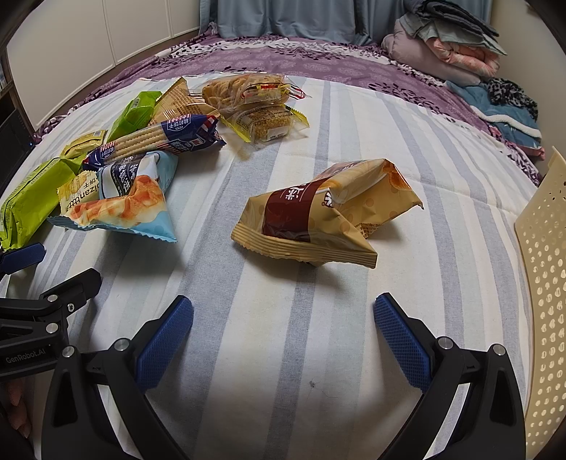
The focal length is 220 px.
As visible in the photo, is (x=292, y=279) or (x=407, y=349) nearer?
(x=407, y=349)

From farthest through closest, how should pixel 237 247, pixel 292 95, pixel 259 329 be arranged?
pixel 292 95, pixel 237 247, pixel 259 329

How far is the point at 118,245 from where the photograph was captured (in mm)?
129

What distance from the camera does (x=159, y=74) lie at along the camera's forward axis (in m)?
0.58

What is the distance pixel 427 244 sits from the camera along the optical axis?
0.430 ft

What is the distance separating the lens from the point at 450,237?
0.441ft

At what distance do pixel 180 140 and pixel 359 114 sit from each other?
0.21m

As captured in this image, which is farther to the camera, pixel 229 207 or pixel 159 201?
pixel 229 207

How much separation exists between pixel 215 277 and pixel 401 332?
9.7 centimetres

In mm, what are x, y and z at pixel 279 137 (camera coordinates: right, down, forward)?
(-3, -84, 191)

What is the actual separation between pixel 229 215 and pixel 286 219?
0.186 feet

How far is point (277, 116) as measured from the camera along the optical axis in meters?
0.18

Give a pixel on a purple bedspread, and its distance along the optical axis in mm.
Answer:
(284, 55), 667 mm

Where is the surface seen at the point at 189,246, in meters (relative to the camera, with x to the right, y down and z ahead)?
(-0.057, 0.010, 0.129)

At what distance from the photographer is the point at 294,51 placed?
724 millimetres

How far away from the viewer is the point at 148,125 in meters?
0.17

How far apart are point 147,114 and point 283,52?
818 millimetres

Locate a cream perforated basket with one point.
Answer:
[549,284]

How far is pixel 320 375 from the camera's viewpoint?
0.09m
